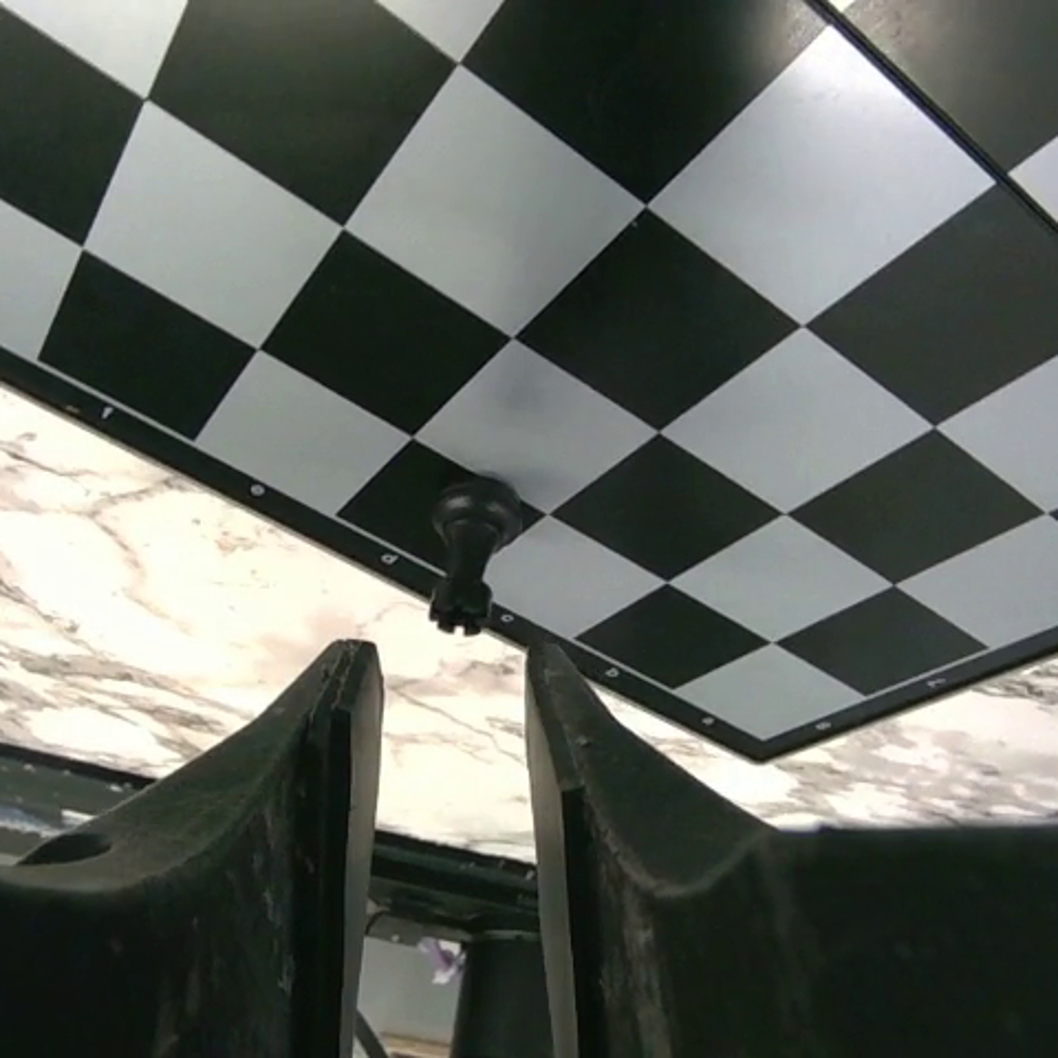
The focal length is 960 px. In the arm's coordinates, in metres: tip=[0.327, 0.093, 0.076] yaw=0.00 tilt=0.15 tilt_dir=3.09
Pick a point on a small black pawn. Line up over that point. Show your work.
Small black pawn: at (481, 508)
Spot straight below the gripper: (491, 455)
Offset right in the image ≈ -0.002 m
Offset up in the image ≈ -0.010 m
Image right, in the arm's axes = (cos(yaw), sin(yaw)) = (cos(0.00), sin(0.00)) = (1.000, 0.000)
Image up, in the arm's axes = (-sin(yaw), cos(yaw)) = (0.000, 1.000)
Move = offset right × image right + offset up × image up = -0.002 × (1.000, 0.000) + (-0.010) × (0.000, 1.000) = (-0.002, -0.010) m
Target = tip + move = (0.327, 0.093) + (-0.002, -0.010) = (0.325, 0.083) m
Distance to move = √((-0.002)² + (-0.010)²) = 0.010 m
Lined up already (within 0.02 m)? 0.010 < 0.02, so yes
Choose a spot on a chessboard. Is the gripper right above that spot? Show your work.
Chessboard: at (889, 296)
Spot straight below the gripper: (491, 455)
Offset right in the image ≈ 0.058 m
Offset up in the image ≈ 0.043 m
Image right, in the arm's axes = (cos(yaw), sin(yaw)) = (cos(0.00), sin(0.00)) = (1.000, 0.000)
Image up, in the arm's axes = (-sin(yaw), cos(yaw)) = (0.000, 1.000)
Move = offset right × image right + offset up × image up = 0.058 × (1.000, 0.000) + 0.043 × (0.000, 1.000) = (0.058, 0.043) m
Target = tip + move = (0.327, 0.093) + (0.058, 0.043) = (0.385, 0.136) m
Distance to move = √(0.058² + 0.043²) = 0.072 m
Lined up (within 0.02 m)? 0.072 ≥ 0.02, so no
